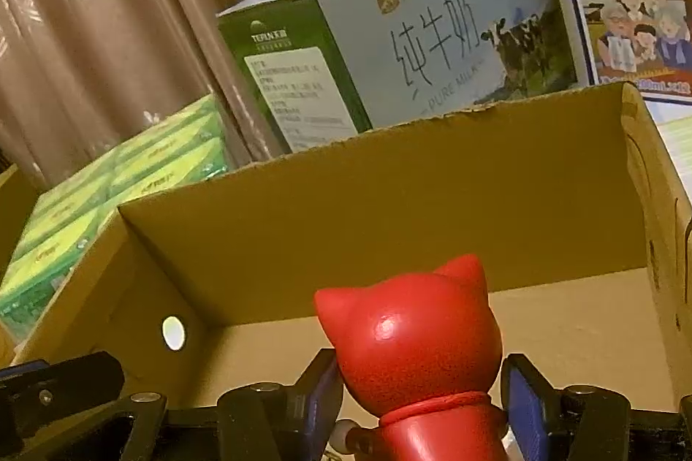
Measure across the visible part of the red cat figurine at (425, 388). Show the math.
True span: about 3.3 cm
Opposite edges: (358, 402), (497, 374)
Span in the image = sqrt((497 - 358)^2 + (402 - 374)^2) = 142 px
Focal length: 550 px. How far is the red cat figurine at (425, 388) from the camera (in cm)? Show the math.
Distance = focal length * true span / span in the image = 550 * 3.3 / 142 = 12.8 cm
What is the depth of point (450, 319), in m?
0.123
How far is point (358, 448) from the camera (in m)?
0.124
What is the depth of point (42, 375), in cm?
13.5
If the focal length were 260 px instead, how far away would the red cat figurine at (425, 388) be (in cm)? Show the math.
Distance = focal length * true span / span in the image = 260 * 3.3 / 142 = 6.0 cm
